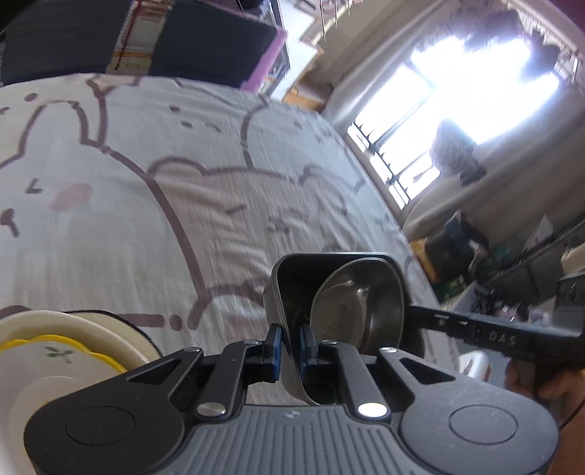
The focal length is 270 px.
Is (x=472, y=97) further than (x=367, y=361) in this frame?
Yes

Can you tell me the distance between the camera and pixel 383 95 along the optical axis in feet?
7.772

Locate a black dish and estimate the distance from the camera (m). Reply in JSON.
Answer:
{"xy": [293, 289], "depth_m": 0.188}

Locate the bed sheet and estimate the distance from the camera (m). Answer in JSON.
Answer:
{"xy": [227, 205], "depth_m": 0.324}

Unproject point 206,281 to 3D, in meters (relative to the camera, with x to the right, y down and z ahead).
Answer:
(-0.085, 0.014, 0.263)

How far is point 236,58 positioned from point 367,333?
3.243 feet

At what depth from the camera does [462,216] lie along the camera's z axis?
1657 millimetres

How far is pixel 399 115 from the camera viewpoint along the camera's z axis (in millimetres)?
2311

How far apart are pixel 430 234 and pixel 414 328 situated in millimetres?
2147

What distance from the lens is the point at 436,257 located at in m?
1.735

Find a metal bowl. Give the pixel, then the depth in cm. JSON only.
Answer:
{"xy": [360, 311], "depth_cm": 21.8}

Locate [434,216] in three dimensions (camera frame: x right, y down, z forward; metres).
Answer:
(1.149, -0.409, 1.948)

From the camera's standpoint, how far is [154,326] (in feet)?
0.701

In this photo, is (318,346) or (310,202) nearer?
(318,346)

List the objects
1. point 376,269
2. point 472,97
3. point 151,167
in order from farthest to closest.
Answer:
point 472,97, point 151,167, point 376,269

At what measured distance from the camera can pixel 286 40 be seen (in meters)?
1.571

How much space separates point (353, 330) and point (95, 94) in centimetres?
47.2

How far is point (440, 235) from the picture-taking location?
1720mm

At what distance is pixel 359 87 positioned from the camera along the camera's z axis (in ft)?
7.303

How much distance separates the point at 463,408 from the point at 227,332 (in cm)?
22.5
